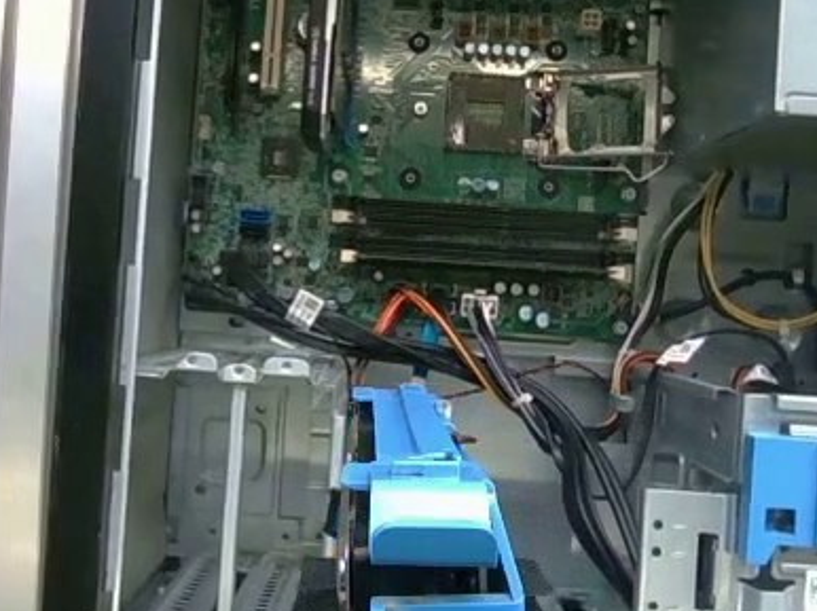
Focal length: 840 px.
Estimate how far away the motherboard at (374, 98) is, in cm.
44.6
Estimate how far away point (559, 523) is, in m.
0.462
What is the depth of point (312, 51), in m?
0.390
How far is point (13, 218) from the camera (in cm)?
48.4
